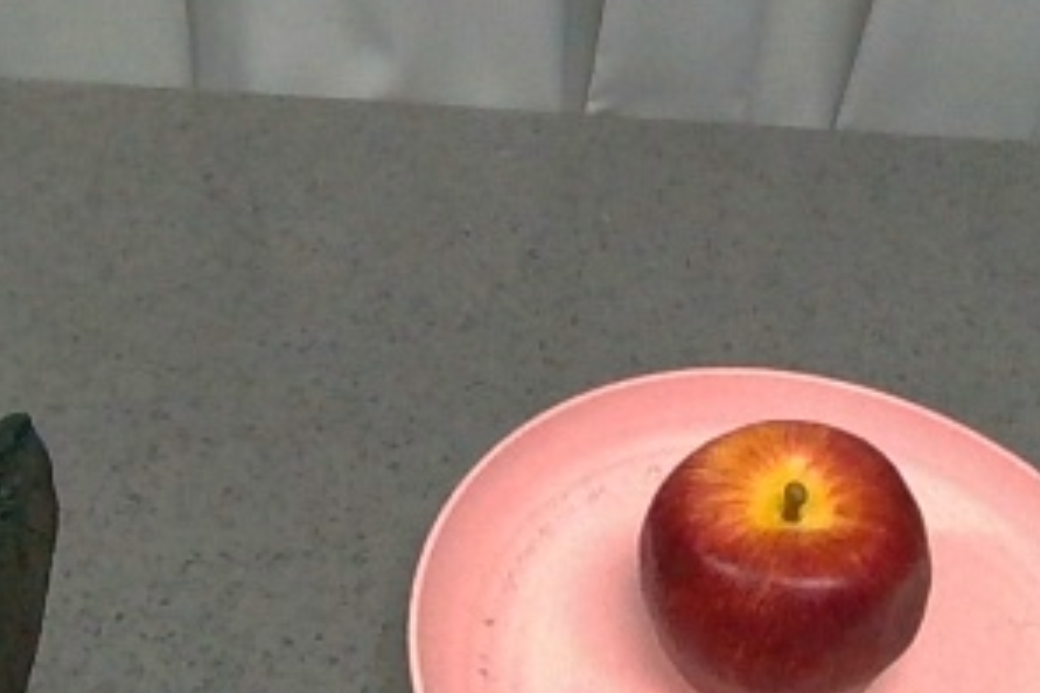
[INFO] width of the apple: 81mm
[INFO] depth to the apple: 375mm
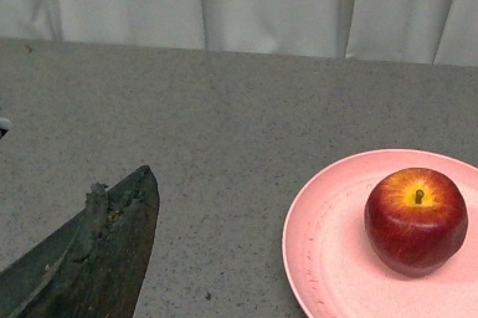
[INFO] depth to the apple: 374mm
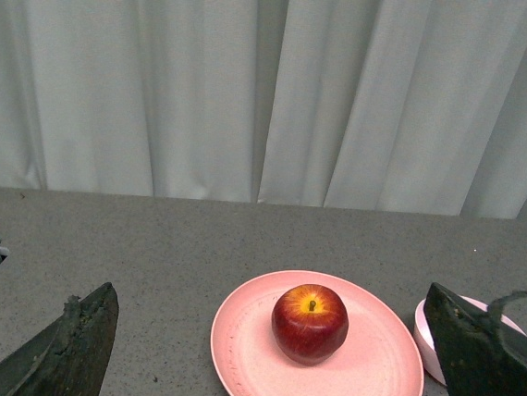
[INFO] depth to the apple: 373mm
